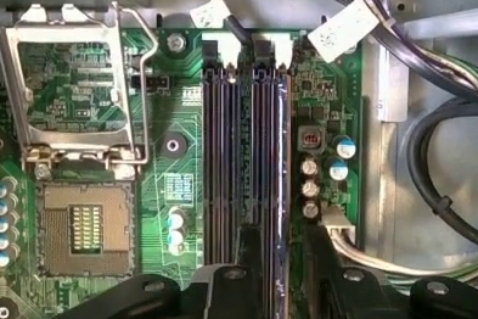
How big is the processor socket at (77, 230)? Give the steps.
Actual size: about 3.9 cm
Endpoints: (40, 230), (131, 230)
Apparent size = 131 - 40 = 91 px
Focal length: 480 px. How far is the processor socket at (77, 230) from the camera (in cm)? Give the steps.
Distance = focal length * actual size / apparent size = 480 * 3.9 / 91 = 20.6 cm
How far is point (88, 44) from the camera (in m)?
0.201
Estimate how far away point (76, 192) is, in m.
0.205
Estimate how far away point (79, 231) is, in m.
0.207
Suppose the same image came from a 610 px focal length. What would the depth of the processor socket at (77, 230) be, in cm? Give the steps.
Distance = focal length * actual size / apparent size = 610 * 3.9 / 91 = 26.1 cm
